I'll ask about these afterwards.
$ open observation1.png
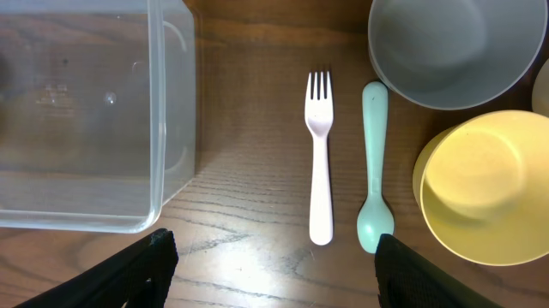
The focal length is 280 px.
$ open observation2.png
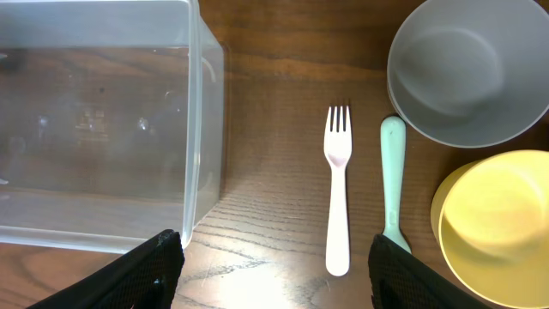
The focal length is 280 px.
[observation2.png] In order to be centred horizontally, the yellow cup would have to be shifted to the left.
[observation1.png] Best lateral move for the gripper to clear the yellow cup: left.
